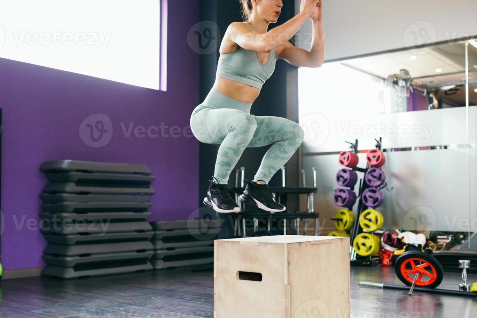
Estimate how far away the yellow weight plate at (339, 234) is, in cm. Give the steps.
Endpoints: (327, 234), (349, 235)
Actual span ~ 25.5 cm
Span in the image = sqrt((349 - 327)**2 + (235 - 234)**2) = 22 px
Focal length ~ 540 px
Depth = focal length * actual span / span in the image = 540 * 25.5 / 22 = 625.9 cm
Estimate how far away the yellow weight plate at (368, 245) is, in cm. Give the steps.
Endpoints: (352, 244), (380, 244)
Actual span ~ 29.2 cm
Span in the image = 380 - 352 = 28 px
Depth = focal length * actual span / span in the image = 540 * 29.2 / 28 = 563.1 cm
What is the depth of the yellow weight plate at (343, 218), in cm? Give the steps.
Endpoints: (343, 208), (343, 231)
Actual span ~ 26.0 cm
Span in the image = 231 - 208 = 23 px
Depth = focal length * actual span / span in the image = 540 * 26.0 / 23 = 610.4 cm
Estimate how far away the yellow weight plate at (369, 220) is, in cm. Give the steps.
Endpoints: (358, 220), (383, 220)
Actual span ~ 26.7 cm
Span in the image = 383 - 358 = 25 px
Depth = focal length * actual span / span in the image = 540 * 26.7 / 25 = 576.7 cm
